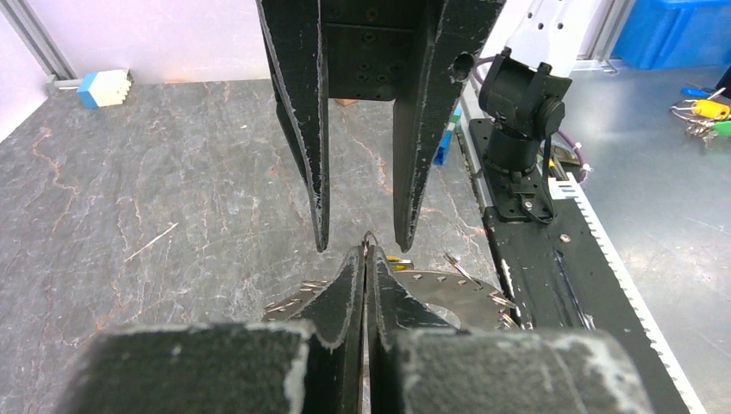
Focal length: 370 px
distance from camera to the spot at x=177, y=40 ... 676 mm
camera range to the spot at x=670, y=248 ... 407 mm
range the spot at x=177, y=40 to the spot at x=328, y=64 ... 661 mm
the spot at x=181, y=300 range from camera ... 380 mm
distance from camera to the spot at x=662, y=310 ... 360 mm
